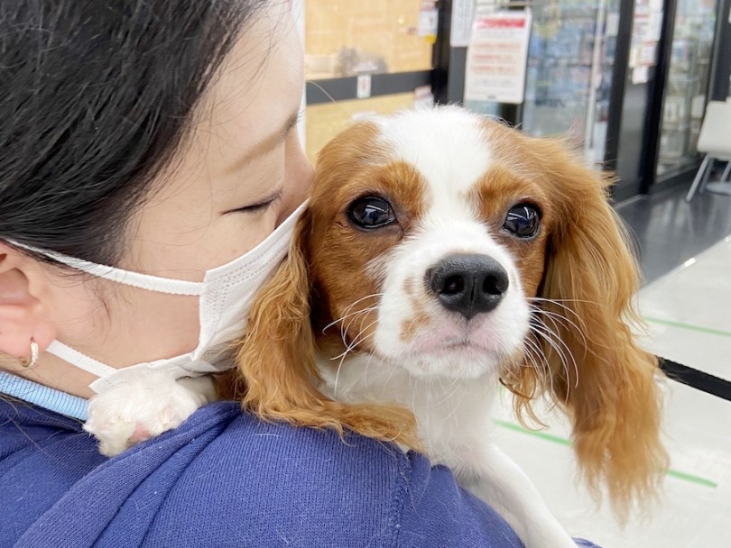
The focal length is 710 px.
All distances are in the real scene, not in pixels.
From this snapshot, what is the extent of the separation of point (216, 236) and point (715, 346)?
2.43 metres

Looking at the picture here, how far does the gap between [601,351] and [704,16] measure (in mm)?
6103

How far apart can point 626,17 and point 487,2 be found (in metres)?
2.02

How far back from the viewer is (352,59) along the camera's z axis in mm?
3291

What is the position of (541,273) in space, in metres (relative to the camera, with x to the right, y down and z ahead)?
(0.25, 0.00, 0.99)

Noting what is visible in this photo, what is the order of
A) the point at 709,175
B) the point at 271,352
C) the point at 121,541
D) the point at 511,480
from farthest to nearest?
the point at 709,175, the point at 511,480, the point at 271,352, the point at 121,541

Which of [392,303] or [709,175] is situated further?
[709,175]

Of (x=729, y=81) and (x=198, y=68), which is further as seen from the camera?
(x=729, y=81)

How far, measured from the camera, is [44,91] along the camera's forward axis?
56cm

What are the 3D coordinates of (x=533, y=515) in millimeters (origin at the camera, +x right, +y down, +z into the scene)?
(243, 348, 1023)

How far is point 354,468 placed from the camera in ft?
2.09

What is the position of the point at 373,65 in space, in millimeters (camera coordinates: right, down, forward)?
(37, -996, 3385)

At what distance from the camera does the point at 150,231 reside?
67cm

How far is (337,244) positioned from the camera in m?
0.90

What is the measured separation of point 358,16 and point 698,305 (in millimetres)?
2021

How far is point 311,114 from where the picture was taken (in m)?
2.75

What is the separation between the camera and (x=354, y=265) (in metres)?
0.89

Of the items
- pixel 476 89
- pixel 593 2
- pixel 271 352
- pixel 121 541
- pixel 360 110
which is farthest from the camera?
pixel 593 2

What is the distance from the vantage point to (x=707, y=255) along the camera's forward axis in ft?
12.6

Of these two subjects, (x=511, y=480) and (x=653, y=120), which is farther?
(x=653, y=120)

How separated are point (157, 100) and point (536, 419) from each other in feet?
2.40

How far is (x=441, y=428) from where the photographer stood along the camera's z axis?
1.00 meters

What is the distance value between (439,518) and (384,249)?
13.9 inches
